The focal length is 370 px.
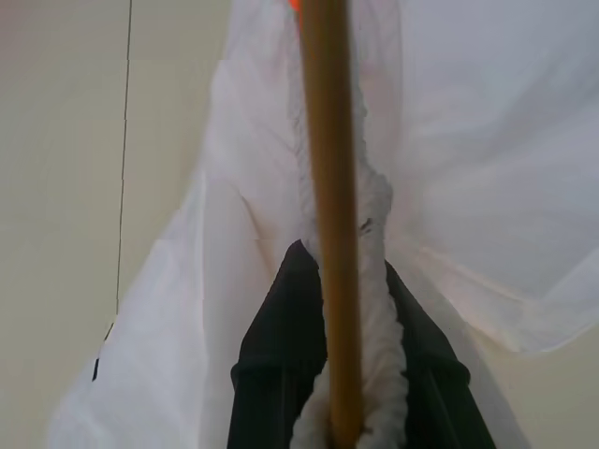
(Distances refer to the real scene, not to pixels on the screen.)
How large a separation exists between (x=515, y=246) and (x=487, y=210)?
0.059 feet

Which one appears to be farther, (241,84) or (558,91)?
(241,84)

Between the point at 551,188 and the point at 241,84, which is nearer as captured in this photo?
the point at 551,188

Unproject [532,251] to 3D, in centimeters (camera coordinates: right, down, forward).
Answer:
(9.4, 1.0, 14.8)

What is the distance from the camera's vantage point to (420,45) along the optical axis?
0.173 metres

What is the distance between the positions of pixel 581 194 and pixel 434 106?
6.9 centimetres

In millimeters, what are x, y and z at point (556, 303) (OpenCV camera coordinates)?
(101, 30, 144)

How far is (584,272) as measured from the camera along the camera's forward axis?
0.142 meters

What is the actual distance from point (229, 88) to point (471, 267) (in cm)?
14.9

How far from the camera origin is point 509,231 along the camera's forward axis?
5.97 inches

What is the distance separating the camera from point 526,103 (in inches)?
6.10

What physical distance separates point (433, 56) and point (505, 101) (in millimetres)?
39

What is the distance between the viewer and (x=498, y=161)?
156mm

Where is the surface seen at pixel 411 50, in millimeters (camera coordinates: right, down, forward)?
(53, -84, 174)

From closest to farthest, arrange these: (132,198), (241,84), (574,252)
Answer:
(574,252) < (241,84) < (132,198)

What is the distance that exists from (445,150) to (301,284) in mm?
123

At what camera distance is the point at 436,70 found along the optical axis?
0.169 m

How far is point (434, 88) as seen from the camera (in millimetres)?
168

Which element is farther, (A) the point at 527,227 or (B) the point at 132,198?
(B) the point at 132,198

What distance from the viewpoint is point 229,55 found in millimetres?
202

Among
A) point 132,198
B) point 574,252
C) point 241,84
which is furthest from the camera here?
point 132,198

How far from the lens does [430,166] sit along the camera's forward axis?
0.544ft
